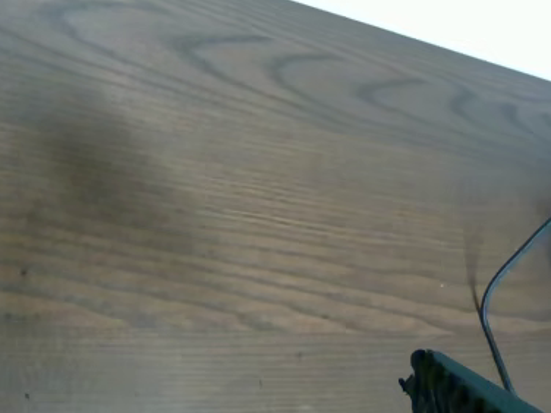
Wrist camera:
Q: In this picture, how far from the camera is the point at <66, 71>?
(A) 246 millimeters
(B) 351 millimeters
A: B
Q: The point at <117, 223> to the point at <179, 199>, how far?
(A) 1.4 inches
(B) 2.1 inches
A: B
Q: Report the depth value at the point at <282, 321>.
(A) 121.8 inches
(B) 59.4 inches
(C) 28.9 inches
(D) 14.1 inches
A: D
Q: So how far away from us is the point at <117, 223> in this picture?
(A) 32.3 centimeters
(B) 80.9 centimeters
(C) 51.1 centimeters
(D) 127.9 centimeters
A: A
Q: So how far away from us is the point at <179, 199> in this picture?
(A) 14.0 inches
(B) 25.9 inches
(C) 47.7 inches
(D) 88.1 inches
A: A
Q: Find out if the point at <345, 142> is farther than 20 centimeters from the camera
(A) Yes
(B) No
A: A
